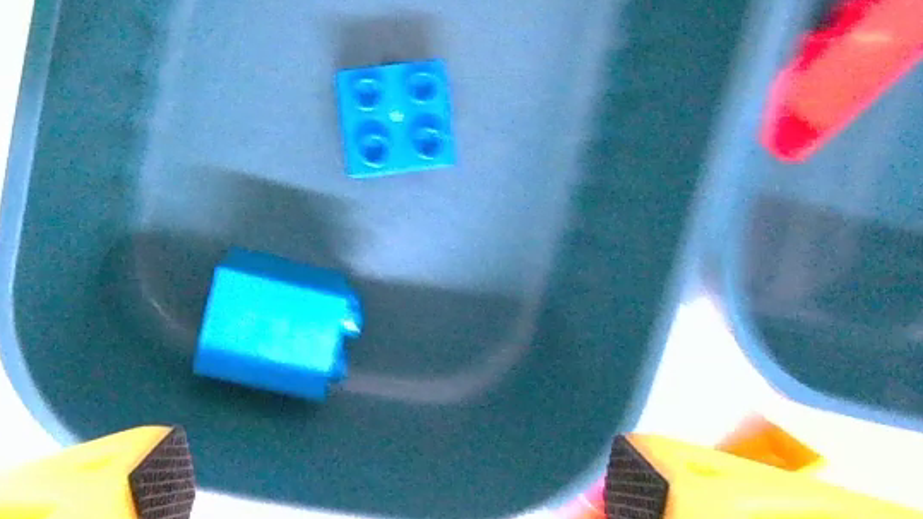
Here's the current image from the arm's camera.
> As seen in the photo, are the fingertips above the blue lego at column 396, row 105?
no
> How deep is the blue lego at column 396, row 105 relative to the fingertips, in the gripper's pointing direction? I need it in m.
0.121 metres
